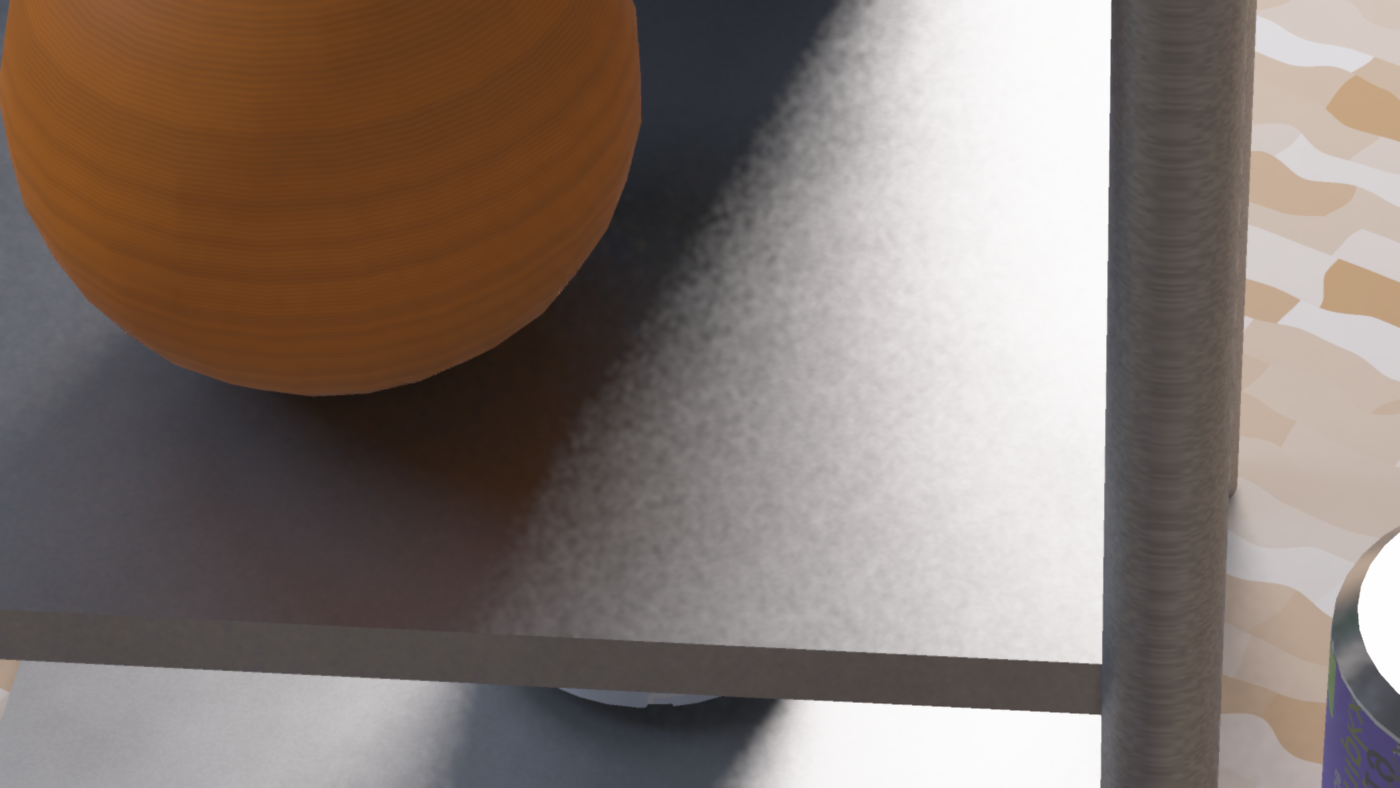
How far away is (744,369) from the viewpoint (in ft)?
1.927

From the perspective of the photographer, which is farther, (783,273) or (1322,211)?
(1322,211)

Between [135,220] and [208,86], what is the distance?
2.1 centimetres

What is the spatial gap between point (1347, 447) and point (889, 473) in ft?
1.227

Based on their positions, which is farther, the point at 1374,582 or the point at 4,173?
the point at 1374,582

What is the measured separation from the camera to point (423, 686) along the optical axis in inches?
34.55

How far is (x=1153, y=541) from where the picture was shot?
51.9cm

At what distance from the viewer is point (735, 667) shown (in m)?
0.552

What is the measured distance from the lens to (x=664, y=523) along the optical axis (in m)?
0.566

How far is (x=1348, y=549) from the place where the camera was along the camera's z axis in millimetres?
906

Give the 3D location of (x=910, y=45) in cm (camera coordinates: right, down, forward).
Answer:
(3.0, -4.9, 63.7)

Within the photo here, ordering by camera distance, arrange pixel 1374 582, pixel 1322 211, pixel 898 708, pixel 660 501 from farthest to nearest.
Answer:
1. pixel 1322 211
2. pixel 898 708
3. pixel 1374 582
4. pixel 660 501

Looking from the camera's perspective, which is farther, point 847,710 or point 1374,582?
point 847,710

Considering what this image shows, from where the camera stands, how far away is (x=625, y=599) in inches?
21.90

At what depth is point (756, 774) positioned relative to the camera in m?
0.856

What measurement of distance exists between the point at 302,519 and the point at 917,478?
0.078 meters

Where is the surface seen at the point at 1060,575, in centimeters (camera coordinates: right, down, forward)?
(4.5, 2.2, 55.6)

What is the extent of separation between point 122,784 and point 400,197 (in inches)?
13.55

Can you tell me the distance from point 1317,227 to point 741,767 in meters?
0.208

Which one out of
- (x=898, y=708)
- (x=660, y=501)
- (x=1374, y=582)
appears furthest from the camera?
(x=898, y=708)

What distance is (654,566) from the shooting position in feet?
1.839

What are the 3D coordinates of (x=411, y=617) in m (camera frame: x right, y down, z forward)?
(-0.036, 0.028, 0.556)

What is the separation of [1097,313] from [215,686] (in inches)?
13.03
